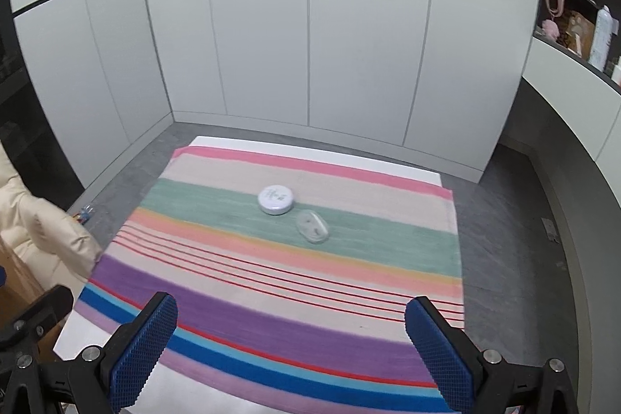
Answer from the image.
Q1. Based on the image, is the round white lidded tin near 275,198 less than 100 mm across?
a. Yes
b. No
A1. a

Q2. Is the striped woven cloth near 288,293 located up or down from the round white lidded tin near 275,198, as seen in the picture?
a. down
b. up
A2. a

